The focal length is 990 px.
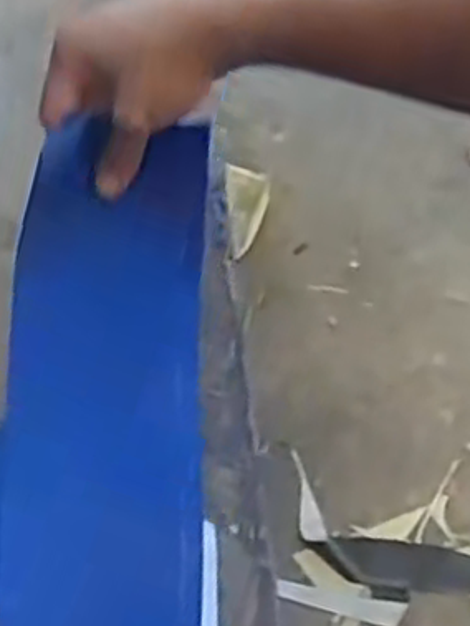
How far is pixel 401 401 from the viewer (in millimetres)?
1604

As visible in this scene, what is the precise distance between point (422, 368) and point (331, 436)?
0.625 ft

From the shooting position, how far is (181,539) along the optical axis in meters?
0.551

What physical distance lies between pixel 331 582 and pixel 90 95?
3.375 feet

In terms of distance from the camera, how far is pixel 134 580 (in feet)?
1.774

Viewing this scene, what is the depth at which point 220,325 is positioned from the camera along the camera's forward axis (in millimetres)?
633

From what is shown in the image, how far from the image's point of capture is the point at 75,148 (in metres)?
0.609

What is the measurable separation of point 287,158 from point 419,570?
701 millimetres

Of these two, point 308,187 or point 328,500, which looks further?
point 308,187

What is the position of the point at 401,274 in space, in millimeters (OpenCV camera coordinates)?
(268, -57, 1699)

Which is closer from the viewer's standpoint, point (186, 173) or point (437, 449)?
point (186, 173)

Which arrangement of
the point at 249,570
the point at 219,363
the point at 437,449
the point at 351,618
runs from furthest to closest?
1. the point at 437,449
2. the point at 351,618
3. the point at 219,363
4. the point at 249,570

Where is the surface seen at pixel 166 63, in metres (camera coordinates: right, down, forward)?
(-0.037, -0.126, 0.537)

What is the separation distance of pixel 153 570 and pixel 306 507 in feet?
3.208

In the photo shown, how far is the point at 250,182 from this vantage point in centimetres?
170.0

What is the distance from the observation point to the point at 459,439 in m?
1.584

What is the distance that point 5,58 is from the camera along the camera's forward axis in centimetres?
70.6

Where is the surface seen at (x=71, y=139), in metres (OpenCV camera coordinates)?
(-0.099, -0.102, 0.609)

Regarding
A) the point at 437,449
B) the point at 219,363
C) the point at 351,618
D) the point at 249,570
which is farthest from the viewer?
the point at 437,449

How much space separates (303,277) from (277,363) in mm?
156

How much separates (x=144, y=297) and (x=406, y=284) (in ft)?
3.676

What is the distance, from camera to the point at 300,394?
158.1 cm

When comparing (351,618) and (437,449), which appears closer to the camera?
(351,618)
